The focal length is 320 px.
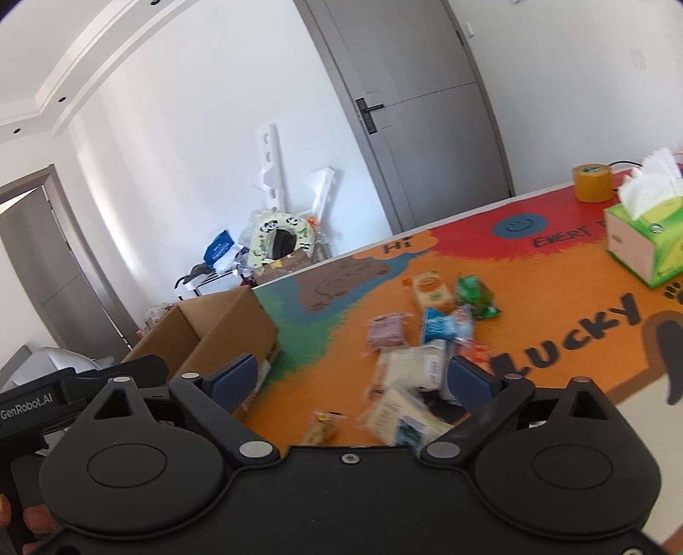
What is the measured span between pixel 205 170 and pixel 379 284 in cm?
190.4

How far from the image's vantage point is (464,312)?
0.284m

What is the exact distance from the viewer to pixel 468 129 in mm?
1674

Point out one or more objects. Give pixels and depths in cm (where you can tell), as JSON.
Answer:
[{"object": "yellow tape roll", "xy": [592, 182], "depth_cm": 39.3}, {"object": "bright cartoon-printed mat", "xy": [555, 273], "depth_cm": 31.4}, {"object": "green tissue box", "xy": [645, 243]}]

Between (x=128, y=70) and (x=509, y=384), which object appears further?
(x=128, y=70)

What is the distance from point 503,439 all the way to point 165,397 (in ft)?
0.298

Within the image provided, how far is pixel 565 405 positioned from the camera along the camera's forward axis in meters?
0.066

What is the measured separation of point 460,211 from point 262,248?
48.60 inches

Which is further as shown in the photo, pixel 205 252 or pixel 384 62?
pixel 205 252

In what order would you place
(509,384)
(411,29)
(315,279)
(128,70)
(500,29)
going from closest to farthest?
(509,384), (315,279), (500,29), (411,29), (128,70)

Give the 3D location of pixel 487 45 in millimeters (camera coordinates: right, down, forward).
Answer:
(696, -1207, 1184)

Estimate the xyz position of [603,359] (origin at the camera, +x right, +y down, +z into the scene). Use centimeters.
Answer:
(20.6, 6.3, 19.5)

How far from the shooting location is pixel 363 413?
266 millimetres

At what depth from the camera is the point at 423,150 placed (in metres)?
1.759

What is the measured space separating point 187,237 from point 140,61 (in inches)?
56.89

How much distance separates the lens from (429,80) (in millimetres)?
1556

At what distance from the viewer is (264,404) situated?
32.5cm

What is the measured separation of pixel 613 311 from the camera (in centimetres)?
22.7
